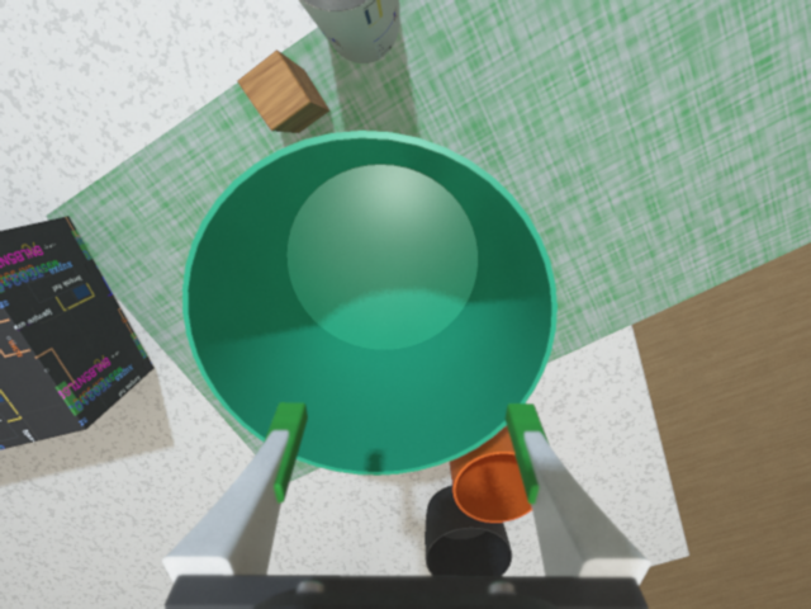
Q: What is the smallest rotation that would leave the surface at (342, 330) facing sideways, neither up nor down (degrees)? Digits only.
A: 90
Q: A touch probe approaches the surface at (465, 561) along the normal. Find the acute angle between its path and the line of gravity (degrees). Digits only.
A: 87
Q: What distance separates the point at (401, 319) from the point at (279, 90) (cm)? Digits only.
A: 19.8
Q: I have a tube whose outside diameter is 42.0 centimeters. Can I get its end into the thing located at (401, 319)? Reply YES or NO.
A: NO
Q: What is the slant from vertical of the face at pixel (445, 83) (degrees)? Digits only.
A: 90
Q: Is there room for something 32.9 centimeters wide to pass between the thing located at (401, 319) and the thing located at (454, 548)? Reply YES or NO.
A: NO
